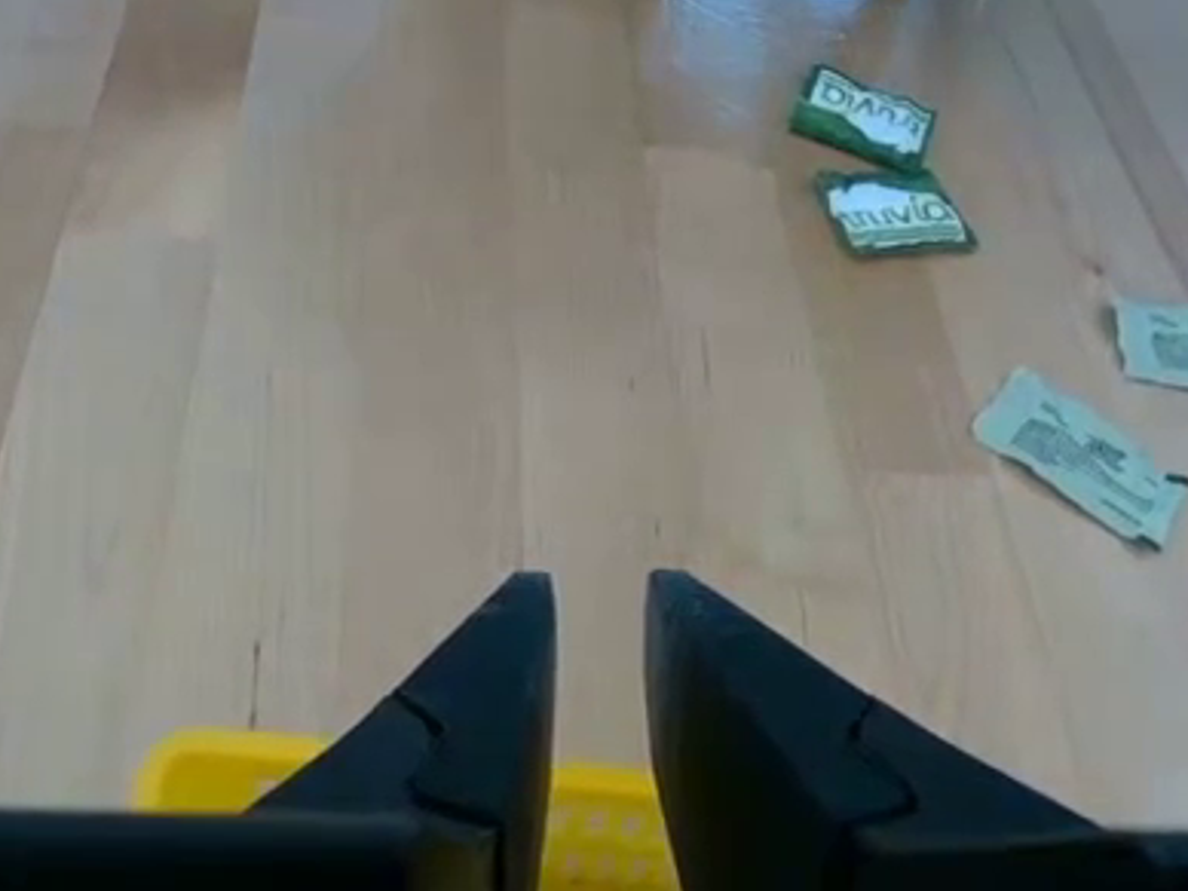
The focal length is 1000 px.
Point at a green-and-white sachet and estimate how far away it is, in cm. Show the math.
Location: (858, 117)
Endpoints: (799, 95), (928, 143)
Apparent size = √((928 - 799)² + (143 - 95)²) = 138 px
True size ≈ 5.1 cm
Depth = focal length × true size / apparent size = 1000 × 5.1 / 138 = 37.0 cm
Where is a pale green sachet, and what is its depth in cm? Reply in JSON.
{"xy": [1036, 427], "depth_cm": 30.4}
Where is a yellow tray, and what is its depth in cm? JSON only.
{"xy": [212, 770], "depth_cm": 17.6}
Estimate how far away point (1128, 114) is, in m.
0.394
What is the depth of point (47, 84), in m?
0.339
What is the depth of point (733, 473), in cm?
28.4
